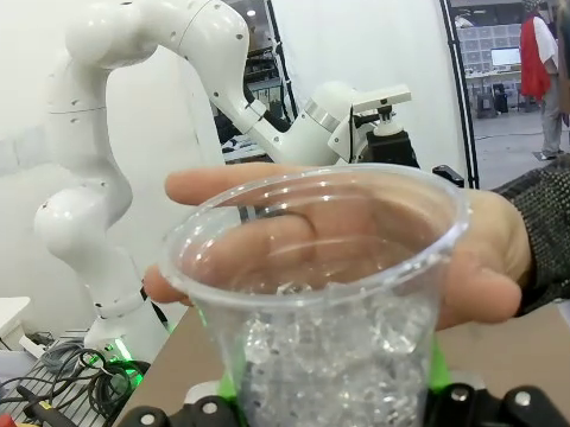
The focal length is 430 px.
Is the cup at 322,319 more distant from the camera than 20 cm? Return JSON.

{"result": false}

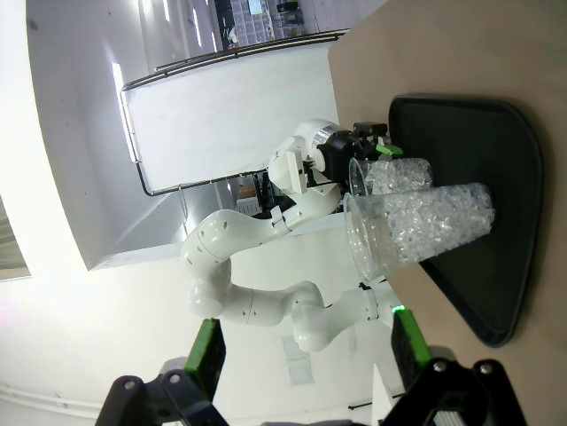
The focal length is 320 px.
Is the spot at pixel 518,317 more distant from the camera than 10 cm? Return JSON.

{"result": true}

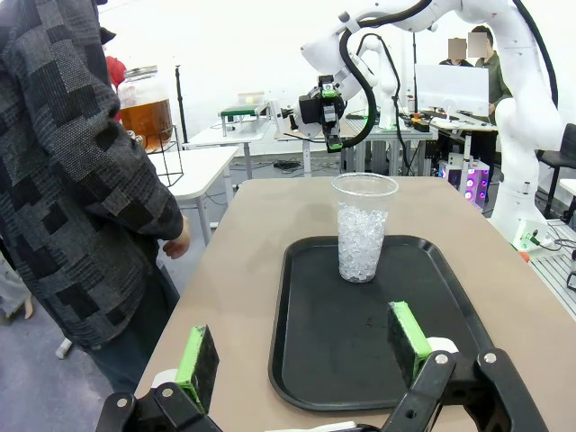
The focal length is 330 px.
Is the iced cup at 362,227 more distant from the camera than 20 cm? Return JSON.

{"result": true}

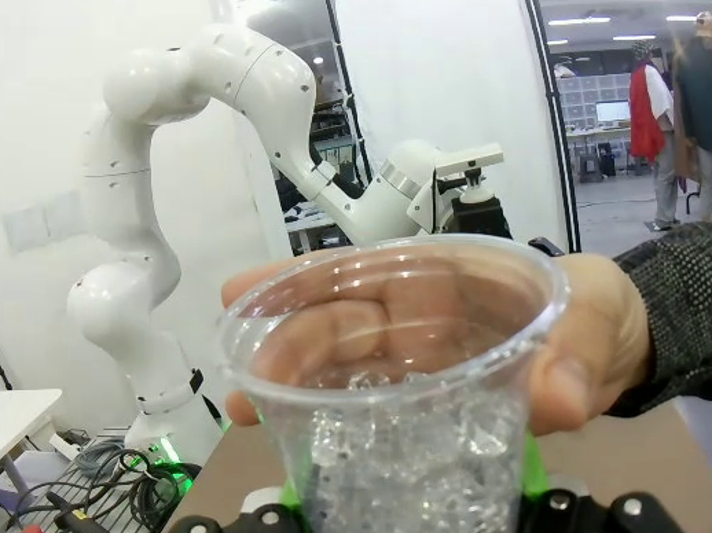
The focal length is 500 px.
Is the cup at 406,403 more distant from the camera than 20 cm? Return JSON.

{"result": false}

